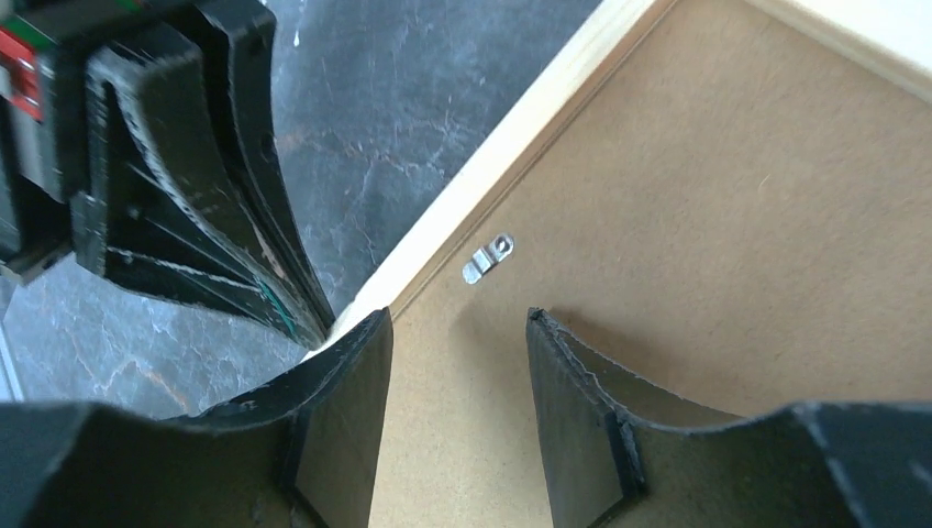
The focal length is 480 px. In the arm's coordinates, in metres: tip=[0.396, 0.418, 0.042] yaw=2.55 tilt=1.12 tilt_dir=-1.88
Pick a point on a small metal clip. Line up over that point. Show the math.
Small metal clip: at (490, 255)
Going straight down, the gripper lands at: (486, 321)
Offset right in the image ≈ 0.002 m
Offset up in the image ≈ 0.023 m
Image right, in the arm's axes = (cos(yaw), sin(yaw)) = (cos(2.55), sin(2.55)) = (-0.830, 0.558)
Image up, in the arm's axes = (-sin(yaw), cos(yaw)) = (-0.558, -0.830)
Move = offset right * image right + offset up * image up = 0.002 * (-0.830, 0.558) + 0.023 * (-0.558, -0.830) = (-0.014, -0.018) m
Goal = tip + move = (0.396, 0.418) + (-0.014, -0.018) = (0.382, 0.400) m
Distance to move = sqrt((-0.014)^2 + (-0.018)^2) = 0.023 m
Lined up already (within 0.02 m)? 0.023 >= 0.02, so no
